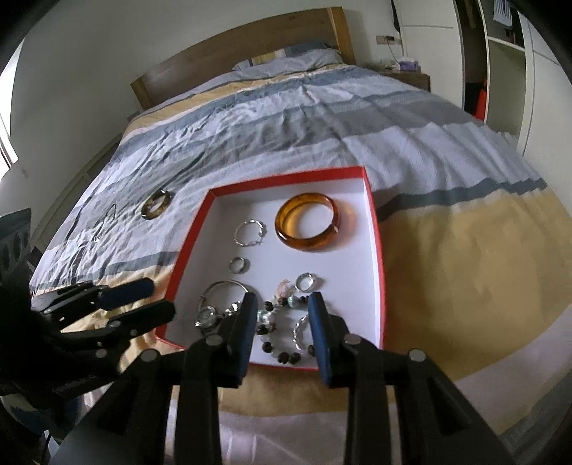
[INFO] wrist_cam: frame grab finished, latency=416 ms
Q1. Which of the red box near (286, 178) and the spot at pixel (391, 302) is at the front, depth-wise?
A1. The spot at pixel (391, 302)

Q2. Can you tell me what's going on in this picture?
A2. A black gripper is held over a bed with striped bedding, where a shallow red-edged box with a white inside holds rings, bracelets and a brown bangle.

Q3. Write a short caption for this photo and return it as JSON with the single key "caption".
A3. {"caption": "A robot gripper reaching toward a tray of jewellery on a striped bed"}

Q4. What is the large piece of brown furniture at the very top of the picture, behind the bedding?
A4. A wooden headboard

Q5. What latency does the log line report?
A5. The log line reports a latency of 416 ms.

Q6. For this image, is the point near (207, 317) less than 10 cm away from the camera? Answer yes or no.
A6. No

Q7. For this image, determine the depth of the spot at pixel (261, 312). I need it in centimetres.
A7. 19.7 cm

